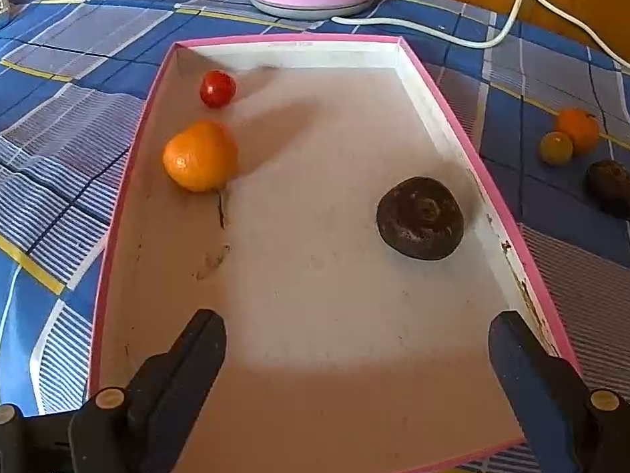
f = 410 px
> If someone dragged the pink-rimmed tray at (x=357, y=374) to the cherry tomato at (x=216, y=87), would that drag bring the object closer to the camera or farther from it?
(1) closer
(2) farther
2
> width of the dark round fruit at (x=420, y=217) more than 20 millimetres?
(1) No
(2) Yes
2
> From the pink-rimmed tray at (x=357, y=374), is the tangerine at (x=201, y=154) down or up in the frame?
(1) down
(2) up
2
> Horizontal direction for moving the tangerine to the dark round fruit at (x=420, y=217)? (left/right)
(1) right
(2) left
1
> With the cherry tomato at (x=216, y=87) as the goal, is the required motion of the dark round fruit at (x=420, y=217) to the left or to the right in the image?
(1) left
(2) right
1
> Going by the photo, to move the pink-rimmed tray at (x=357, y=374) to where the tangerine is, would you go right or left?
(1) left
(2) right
1
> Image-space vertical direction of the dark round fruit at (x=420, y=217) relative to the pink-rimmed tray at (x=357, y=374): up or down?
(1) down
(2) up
2
